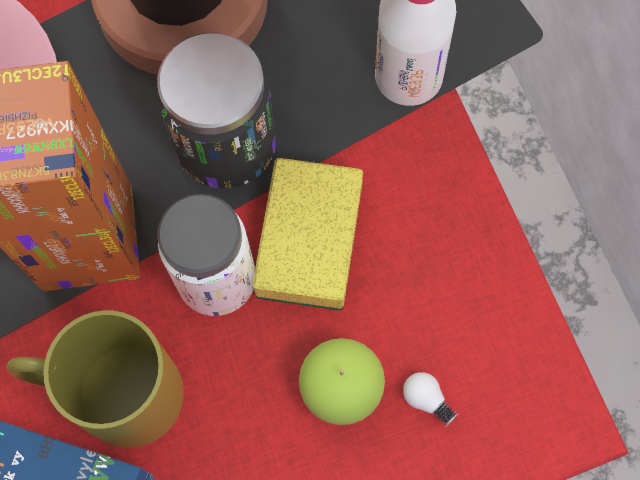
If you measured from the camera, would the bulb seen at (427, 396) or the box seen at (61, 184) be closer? box
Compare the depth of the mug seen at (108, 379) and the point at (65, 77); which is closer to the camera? point at (65, 77)
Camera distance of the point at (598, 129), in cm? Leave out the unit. 145.9
